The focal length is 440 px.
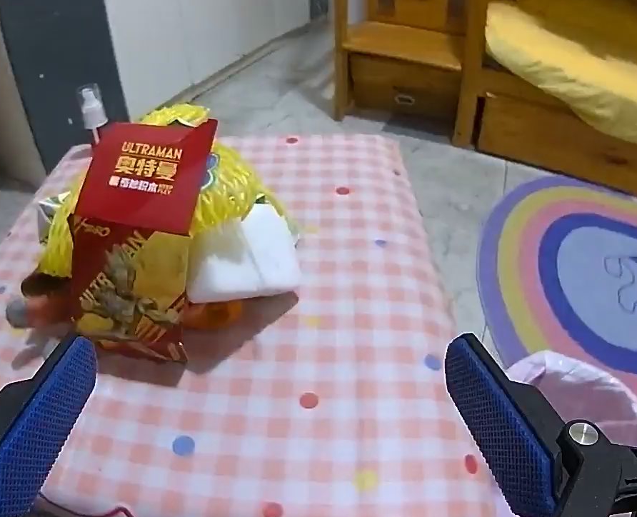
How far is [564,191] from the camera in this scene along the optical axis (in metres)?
1.273

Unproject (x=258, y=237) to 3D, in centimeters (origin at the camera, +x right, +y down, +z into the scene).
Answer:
(-4.1, -1.4, 29.7)

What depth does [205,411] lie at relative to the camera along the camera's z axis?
27.2 cm

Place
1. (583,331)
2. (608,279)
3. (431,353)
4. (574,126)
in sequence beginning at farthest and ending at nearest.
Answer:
(574,126) > (608,279) > (583,331) > (431,353)

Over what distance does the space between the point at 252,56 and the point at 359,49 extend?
73.3 centimetres

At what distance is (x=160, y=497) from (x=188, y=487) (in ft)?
0.060

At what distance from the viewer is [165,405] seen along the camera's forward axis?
0.268 meters

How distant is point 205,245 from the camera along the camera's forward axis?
10.83 inches

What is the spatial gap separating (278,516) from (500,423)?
194 mm

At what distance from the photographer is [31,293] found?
10.81 inches

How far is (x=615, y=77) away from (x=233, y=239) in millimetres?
1537

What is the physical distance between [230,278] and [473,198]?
3.493ft

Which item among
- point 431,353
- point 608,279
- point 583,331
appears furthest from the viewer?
point 608,279

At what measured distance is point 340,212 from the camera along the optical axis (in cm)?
44.2

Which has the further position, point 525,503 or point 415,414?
point 415,414

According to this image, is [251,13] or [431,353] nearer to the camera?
[431,353]

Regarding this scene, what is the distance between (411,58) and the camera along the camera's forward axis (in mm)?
1321

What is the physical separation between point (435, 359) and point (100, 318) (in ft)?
0.818

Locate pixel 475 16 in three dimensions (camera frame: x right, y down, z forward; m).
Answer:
(0.480, -0.688, 1.093)

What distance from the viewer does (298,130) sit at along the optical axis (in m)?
1.404

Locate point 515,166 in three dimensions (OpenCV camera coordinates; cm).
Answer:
(66.9, -29.3, 135.3)

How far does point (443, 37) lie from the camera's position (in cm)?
146.0

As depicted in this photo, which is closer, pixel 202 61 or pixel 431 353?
pixel 431 353
